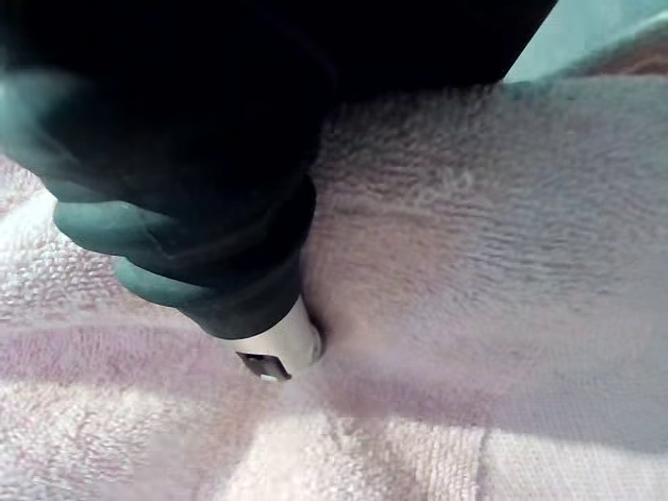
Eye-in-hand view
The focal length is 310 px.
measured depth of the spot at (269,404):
11.0 cm
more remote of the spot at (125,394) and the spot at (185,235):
the spot at (125,394)
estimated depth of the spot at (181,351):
9.7 cm
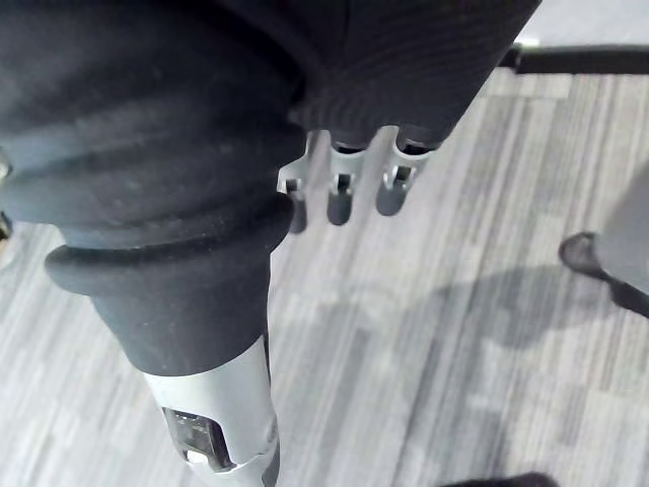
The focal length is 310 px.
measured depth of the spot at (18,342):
93.5 cm
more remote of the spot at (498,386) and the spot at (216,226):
the spot at (498,386)
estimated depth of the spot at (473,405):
50.9 cm
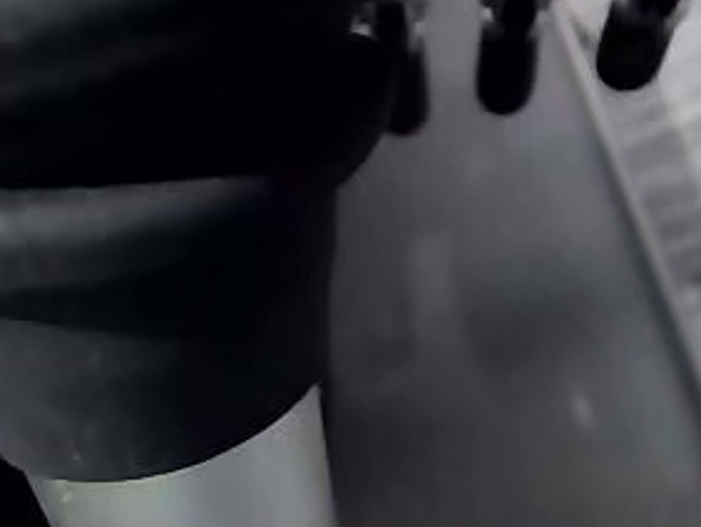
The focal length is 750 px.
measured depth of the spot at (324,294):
7.1 cm
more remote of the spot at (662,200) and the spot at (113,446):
the spot at (662,200)
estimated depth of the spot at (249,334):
6.3 cm
